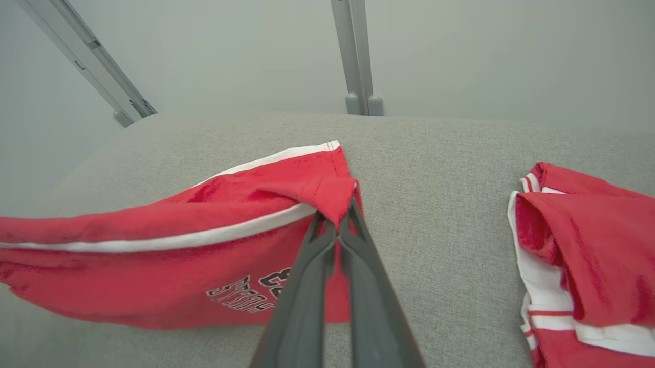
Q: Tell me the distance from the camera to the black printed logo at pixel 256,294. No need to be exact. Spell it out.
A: Sixteen centimetres.
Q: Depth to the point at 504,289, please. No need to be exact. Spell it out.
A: Twenty-one centimetres.
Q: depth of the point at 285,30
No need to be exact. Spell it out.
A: Sixty-five centimetres.
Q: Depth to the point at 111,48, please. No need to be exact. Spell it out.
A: Ninety-six centimetres.
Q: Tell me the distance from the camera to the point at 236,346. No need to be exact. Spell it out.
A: Twenty-three centimetres.
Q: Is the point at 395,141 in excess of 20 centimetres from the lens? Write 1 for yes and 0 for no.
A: 1
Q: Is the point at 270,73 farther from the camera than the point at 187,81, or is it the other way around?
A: The point at 187,81.
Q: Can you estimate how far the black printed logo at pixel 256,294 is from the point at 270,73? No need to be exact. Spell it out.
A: Seventy-five centimetres.
